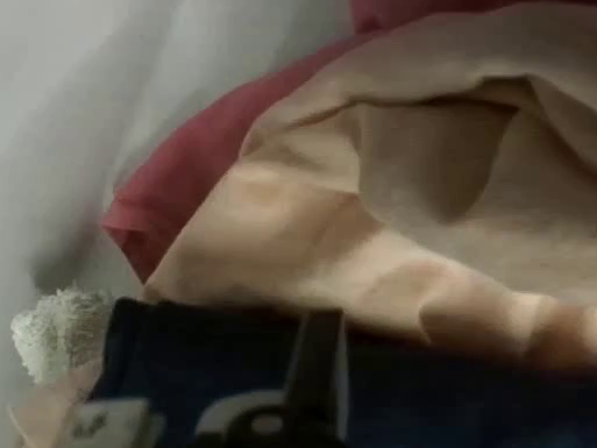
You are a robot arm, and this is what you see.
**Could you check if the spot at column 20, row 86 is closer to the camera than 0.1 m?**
no

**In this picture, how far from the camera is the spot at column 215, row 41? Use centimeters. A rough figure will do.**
Around 31 cm.

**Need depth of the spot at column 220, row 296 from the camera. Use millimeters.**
221 mm.

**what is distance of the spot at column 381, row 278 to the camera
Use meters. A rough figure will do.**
That's 0.20 m.

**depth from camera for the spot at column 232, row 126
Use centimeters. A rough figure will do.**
It's roughly 29 cm from the lens.

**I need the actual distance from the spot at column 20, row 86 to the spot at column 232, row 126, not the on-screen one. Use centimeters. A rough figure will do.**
Straight line: 6 cm.

